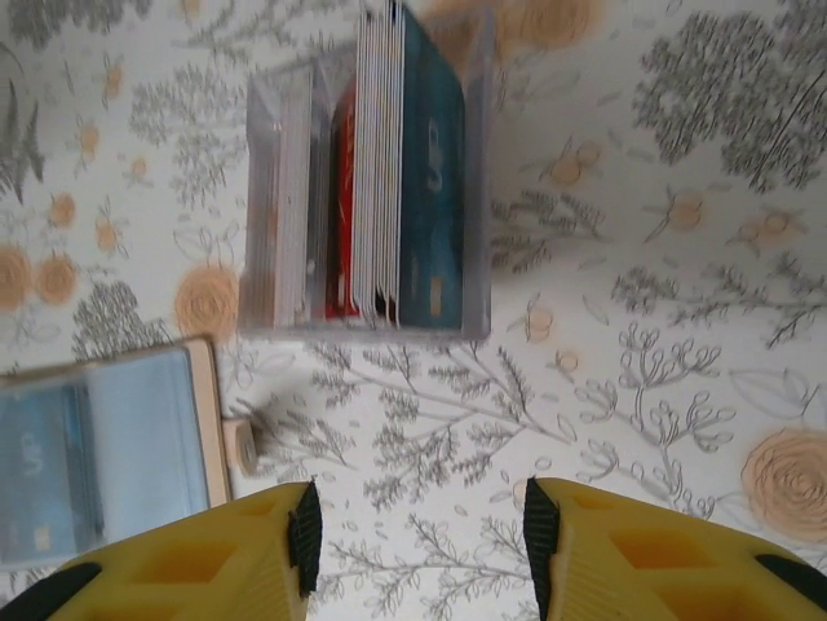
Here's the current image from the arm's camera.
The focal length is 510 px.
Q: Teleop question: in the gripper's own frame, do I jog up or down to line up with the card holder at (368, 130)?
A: up
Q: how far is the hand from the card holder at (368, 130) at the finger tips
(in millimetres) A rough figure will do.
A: 100
